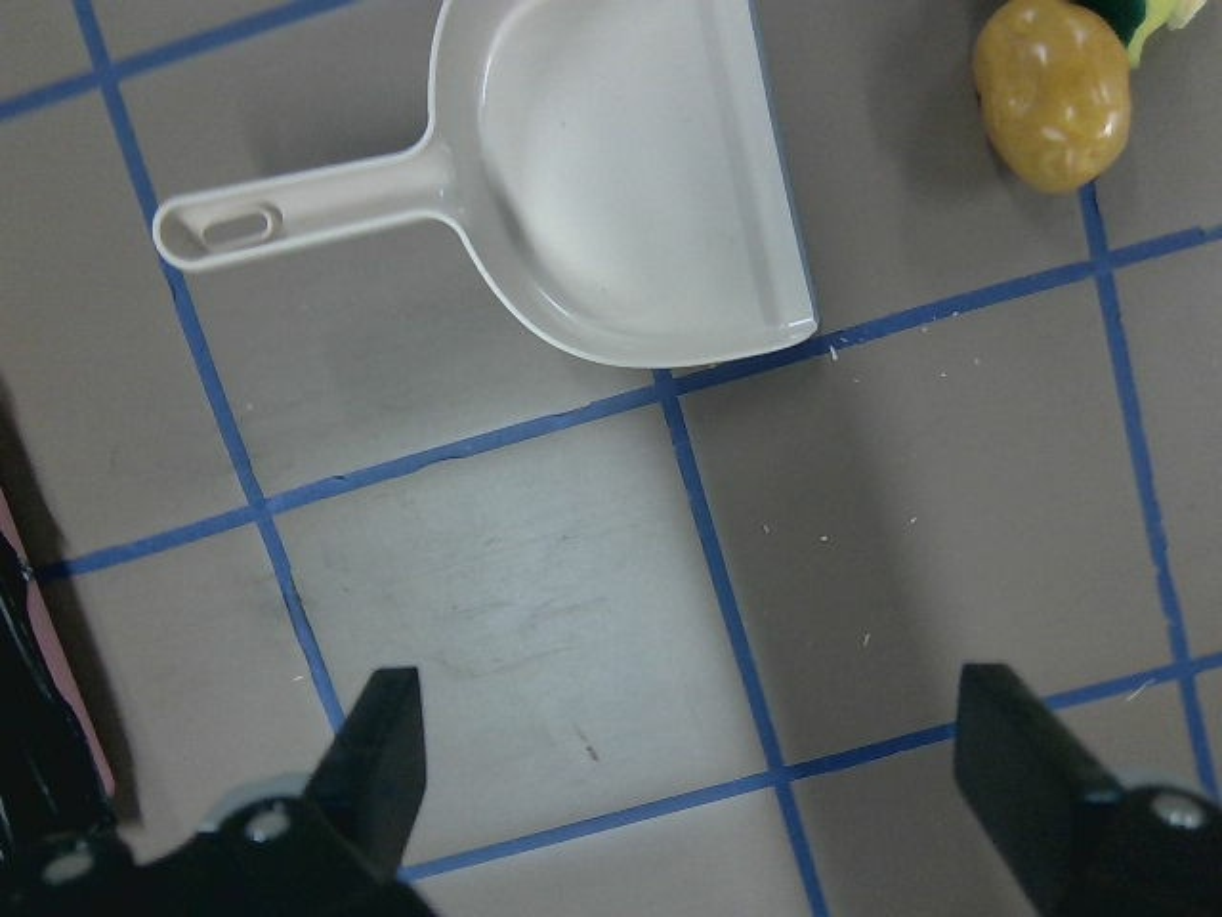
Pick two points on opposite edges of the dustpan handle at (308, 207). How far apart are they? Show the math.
Real span ≈ 13.4 cm
Edge pixels: (155, 244), (454, 173)
Apparent span = √((454 - 155)² + (244 - 173)²) = 307 px
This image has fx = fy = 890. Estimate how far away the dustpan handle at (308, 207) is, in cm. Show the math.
Distance = focal length × real span / apparent span = 890 × 13.4 / 307 = 38.8 cm
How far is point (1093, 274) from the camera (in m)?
0.47
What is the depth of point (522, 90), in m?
0.46
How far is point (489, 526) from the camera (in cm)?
50.4
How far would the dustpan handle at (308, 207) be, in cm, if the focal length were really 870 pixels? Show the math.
Distance = focal length × real span / apparent span = 870 × 13.4 / 307 = 38.0 cm
